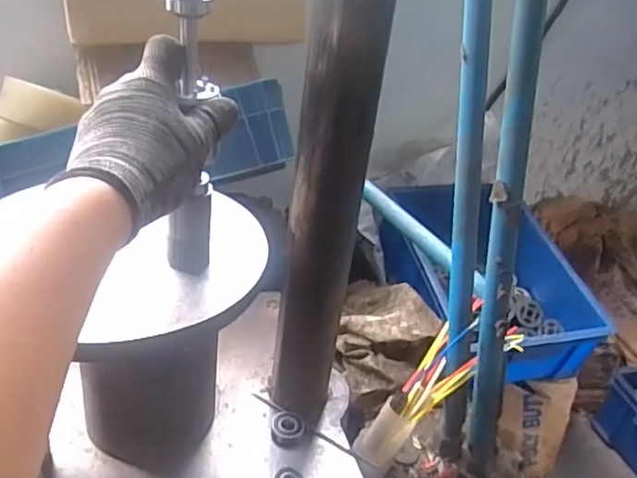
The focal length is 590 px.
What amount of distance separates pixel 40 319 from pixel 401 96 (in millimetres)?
1016

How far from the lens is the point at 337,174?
50.8 cm

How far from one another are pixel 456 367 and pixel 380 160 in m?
0.65

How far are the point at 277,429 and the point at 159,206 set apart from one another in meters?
0.34

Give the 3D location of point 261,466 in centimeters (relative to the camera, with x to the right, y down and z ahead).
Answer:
(-5.7, 22.2, 58.2)

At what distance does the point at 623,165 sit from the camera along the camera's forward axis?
1502mm

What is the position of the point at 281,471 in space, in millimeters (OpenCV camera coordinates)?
(-36, 224, 575)

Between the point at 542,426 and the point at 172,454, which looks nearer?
the point at 172,454

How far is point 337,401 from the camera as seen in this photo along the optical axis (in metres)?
0.67

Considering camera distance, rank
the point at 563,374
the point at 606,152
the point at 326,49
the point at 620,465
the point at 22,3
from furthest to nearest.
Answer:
the point at 606,152
the point at 620,465
the point at 563,374
the point at 22,3
the point at 326,49

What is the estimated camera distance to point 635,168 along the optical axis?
60.24 inches

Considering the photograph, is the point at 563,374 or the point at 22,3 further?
the point at 563,374

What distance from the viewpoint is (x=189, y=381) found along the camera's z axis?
0.57 m

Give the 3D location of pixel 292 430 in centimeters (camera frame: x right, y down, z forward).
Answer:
(-2.7, 19.7, 61.4)

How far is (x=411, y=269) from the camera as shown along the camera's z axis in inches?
44.89

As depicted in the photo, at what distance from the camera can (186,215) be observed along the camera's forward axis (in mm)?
484

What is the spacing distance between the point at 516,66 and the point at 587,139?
3.299 ft

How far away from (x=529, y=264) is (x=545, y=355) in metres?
0.22

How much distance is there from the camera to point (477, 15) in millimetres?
561

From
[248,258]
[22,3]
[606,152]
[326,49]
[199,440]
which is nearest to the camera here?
[326,49]

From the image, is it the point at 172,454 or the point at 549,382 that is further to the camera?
the point at 549,382

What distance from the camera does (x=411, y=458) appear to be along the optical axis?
71.4cm

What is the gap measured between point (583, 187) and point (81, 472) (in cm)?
132.8
